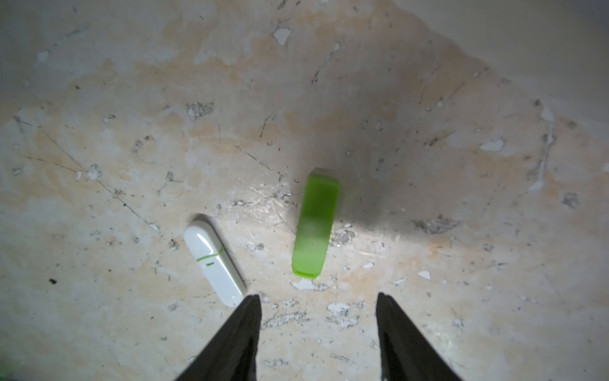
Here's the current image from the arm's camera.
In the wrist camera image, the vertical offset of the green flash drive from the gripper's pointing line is 2.1cm up.
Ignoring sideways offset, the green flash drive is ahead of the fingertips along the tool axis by 2.9cm.
